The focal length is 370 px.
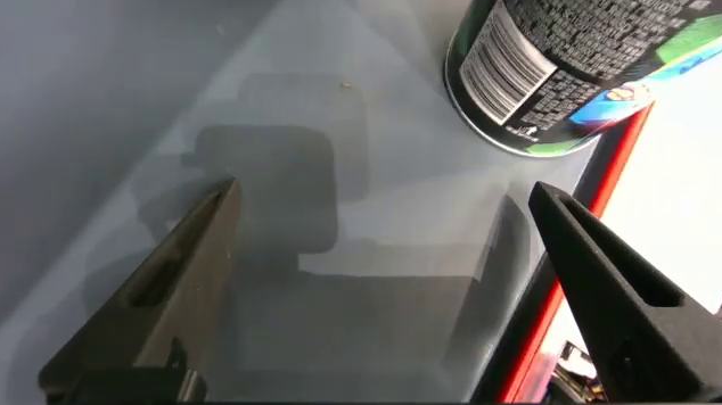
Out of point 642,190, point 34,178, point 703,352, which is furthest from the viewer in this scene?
point 642,190

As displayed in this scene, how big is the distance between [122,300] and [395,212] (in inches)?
3.18

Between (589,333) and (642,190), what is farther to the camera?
(642,190)

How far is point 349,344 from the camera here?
0.380ft

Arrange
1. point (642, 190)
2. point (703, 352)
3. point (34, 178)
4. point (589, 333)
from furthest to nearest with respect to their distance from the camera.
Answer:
point (642, 190)
point (34, 178)
point (589, 333)
point (703, 352)

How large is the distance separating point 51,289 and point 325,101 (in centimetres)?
10.7

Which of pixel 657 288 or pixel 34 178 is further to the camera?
pixel 34 178

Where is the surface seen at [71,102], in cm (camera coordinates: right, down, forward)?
(-10.3, -3.5, 13.2)

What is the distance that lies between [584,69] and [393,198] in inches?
2.55

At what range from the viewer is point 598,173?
139 mm

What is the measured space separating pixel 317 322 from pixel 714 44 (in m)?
0.120

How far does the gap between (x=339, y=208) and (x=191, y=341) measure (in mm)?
59

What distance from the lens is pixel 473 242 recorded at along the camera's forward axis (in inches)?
5.12

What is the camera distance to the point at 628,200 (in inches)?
5.89

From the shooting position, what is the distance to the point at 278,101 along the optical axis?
136 mm

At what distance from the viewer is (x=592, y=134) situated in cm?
12.7

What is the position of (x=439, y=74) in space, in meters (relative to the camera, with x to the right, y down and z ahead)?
(0.029, -0.048, 0.142)

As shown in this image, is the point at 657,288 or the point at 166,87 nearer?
the point at 657,288

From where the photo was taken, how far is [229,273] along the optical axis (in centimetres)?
11.8

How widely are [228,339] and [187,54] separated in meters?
0.104

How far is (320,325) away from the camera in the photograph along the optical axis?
0.116 meters

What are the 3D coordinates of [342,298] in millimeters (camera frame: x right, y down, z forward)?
(-6, 31, 118)

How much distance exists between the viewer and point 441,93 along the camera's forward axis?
140mm
